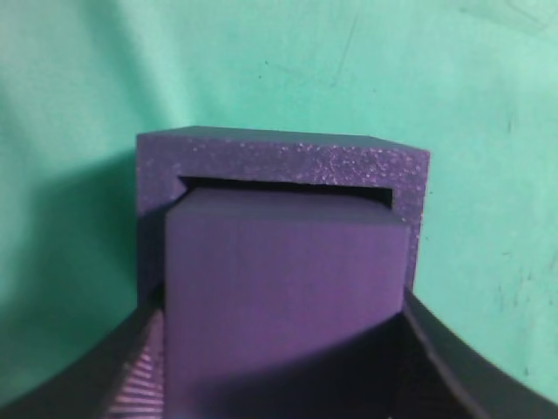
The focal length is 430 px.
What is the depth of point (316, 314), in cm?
9.6
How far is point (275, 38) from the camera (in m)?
0.19
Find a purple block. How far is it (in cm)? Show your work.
Pixel: (280, 277)
Endpoints: (166, 303), (401, 303)
Span in pixels = 401 − 166 = 235 px
Actual span ≈ 5.3 cm
Distance from the camera = focal length × actual span ÷ span in pixels = 430 × 5.3 ÷ 235 = 9.7 cm
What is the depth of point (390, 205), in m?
0.12
